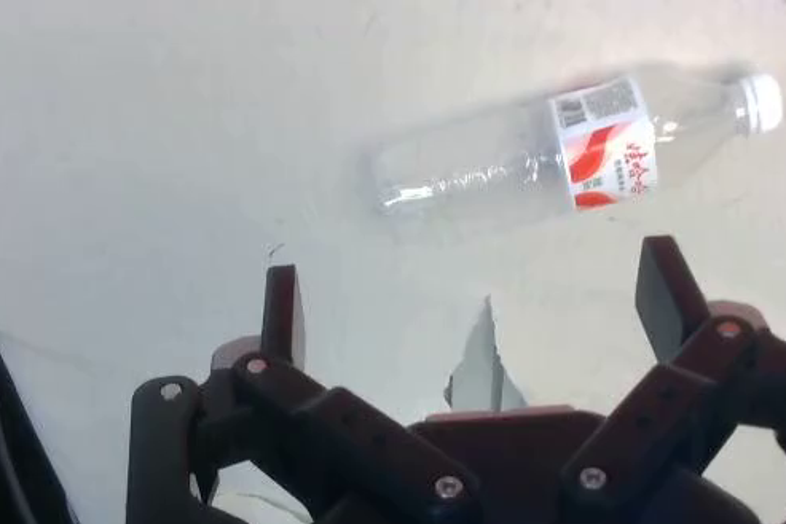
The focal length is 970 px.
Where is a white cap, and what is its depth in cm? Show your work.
Pixel: (762, 94)
Edge pixels: (757, 74), (769, 130)
Apparent size = √((769 − 757)² + (130 − 74)²) = 57 px
Physical size ≈ 3.1 cm
Distance = focal length × physical size / apparent size = 970 × 3.1 / 57 = 52.8 cm
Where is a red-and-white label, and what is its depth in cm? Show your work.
Pixel: (603, 123)
Edge pixels: (595, 87), (621, 200)
Apparent size = √((621 − 595)² + (200 − 87)²) = 116 px
Physical size ≈ 6.5 cm
Distance = focal length × physical size / apparent size = 970 × 6.5 / 116 = 54.4 cm
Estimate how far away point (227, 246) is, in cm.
66.2
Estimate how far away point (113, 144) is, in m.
0.603
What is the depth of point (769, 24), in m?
0.543
